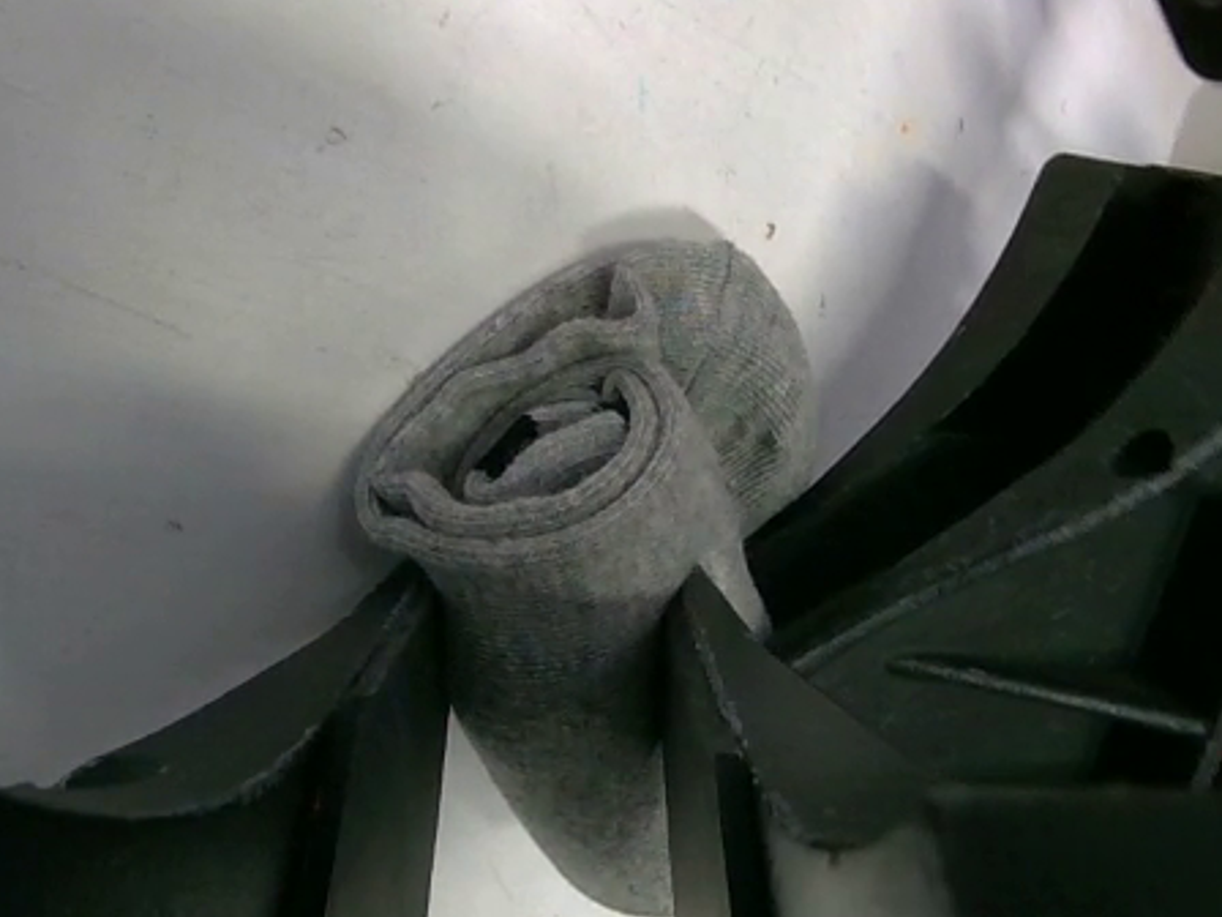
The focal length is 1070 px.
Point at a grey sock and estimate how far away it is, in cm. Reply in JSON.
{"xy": [595, 451], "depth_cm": 13.8}
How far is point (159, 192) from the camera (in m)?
0.109
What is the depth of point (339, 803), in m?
0.082
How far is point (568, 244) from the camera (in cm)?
15.3
